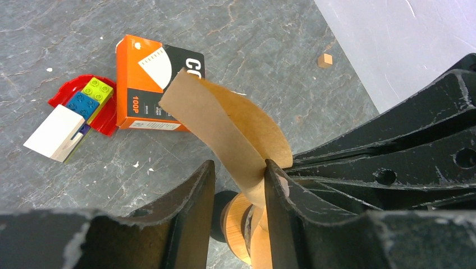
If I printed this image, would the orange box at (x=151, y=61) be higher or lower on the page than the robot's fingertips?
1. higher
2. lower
1

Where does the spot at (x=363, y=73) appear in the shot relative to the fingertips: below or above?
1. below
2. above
2

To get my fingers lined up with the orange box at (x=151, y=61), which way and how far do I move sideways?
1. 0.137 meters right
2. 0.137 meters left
2

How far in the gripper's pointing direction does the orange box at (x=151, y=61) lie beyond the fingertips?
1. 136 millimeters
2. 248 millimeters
2

